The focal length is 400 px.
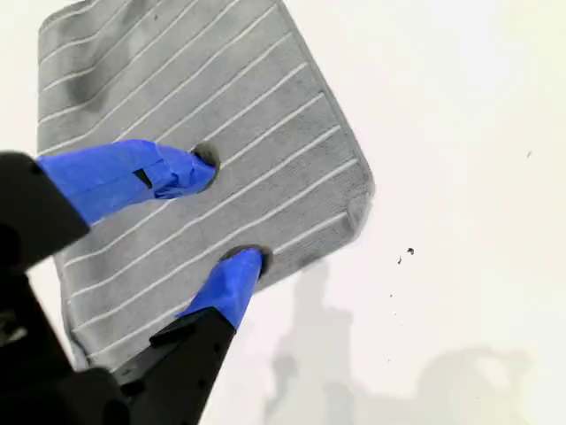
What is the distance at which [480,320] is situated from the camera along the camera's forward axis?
208 mm

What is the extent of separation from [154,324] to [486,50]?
271 mm

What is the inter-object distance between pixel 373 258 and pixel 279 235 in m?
0.061

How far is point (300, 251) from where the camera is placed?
252mm

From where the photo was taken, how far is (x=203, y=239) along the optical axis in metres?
0.277

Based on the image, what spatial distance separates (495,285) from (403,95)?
0.116 meters

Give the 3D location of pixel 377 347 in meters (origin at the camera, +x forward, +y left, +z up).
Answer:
(0.229, -0.052, -0.077)

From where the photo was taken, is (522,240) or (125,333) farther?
(125,333)

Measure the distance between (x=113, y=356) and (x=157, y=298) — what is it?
0.196ft

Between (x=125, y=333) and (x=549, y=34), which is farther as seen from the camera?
(x=125, y=333)

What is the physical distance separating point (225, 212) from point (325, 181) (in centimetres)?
7.3

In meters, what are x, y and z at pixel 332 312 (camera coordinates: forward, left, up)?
(0.242, -0.028, -0.061)

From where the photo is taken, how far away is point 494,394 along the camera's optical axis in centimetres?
20.3

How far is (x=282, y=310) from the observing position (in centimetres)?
25.6

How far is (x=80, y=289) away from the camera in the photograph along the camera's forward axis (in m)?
0.320

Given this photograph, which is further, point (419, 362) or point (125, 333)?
point (125, 333)

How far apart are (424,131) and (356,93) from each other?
48 millimetres

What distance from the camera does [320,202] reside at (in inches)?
9.82

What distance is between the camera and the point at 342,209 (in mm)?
243

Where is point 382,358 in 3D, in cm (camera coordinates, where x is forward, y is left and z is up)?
(22.7, -5.5, -8.3)

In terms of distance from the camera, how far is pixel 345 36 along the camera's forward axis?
0.251 meters
